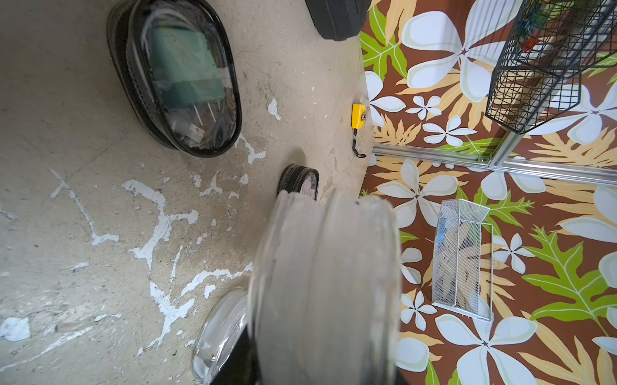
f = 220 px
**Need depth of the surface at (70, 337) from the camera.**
Roughly 151 millimeters.

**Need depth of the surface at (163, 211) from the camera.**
Roughly 189 millimeters.

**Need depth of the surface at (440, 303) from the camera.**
Roughly 579 millimeters.

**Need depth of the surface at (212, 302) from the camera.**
Roughly 264 millimeters.

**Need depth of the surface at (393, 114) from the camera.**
Roughly 708 millimeters.

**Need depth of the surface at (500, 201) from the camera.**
Roughly 676 millimeters.

